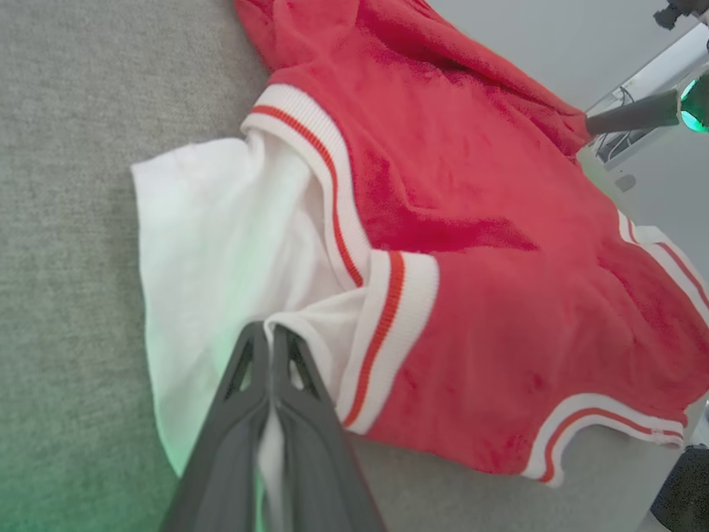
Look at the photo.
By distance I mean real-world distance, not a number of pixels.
[INFO] spatial distance point (342, 6) to point (154, 262): 0.14 m
[INFO] sensor-to-point (342, 6) distance: 0.17 m
[INFO] distance between point (131, 398) and point (429, 498): 0.09 m
[INFO] range to point (219, 60): 0.14 m
[INFO] point (177, 139) to point (219, 60) straight line: 0.05 m
[INFO] depth at point (313, 437): 0.07 m
